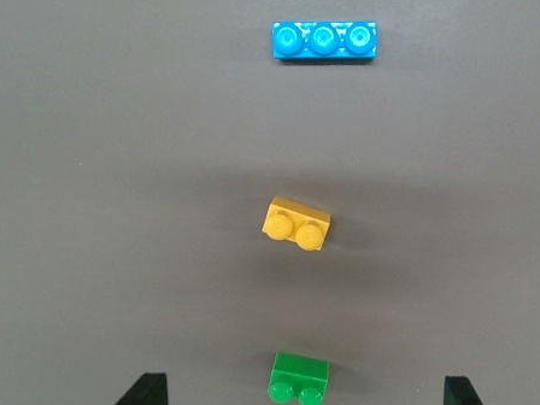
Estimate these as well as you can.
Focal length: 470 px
Moving left or right — which one takes the gripper away from the green brick located at (300, 377)?
right
Tell me if the yellow block located at (303, 224) is up or down from the green brick located at (300, 377) in this photo.
up
Toward the yellow block located at (303, 224), does the blue three-stud brick located at (313, 40) need to move up or down in the image?
down
Say right or left: where are the gripper jaws relative to the yellow block located at (303, 224) in the photo?
right
Does forward motion of 12 cm put the gripper's fingertips on the near side of the point level with the blue three-stud brick located at (313, 40)? Answer yes or no.
yes
Hey, if I nudge the gripper 20 cm forward, are the fingertips going to end up short of the green brick located at (300, 377)? Answer yes or no.
yes
